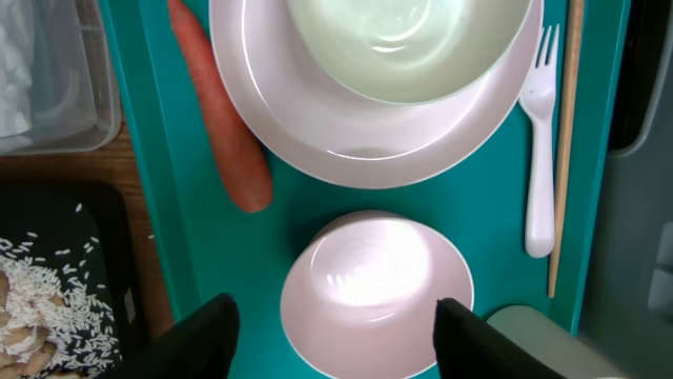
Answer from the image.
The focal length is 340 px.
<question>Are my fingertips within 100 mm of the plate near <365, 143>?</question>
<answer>nope</answer>
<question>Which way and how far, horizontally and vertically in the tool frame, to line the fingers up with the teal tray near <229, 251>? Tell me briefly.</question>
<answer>Shift 76 mm left and 74 mm down.</answer>
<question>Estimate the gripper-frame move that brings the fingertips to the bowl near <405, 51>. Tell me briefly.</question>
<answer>You'd move 42 mm right, 57 mm up and 153 mm forward.</answer>
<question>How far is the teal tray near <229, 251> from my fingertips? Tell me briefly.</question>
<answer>About 168 mm from the teal tray near <229, 251>.</answer>
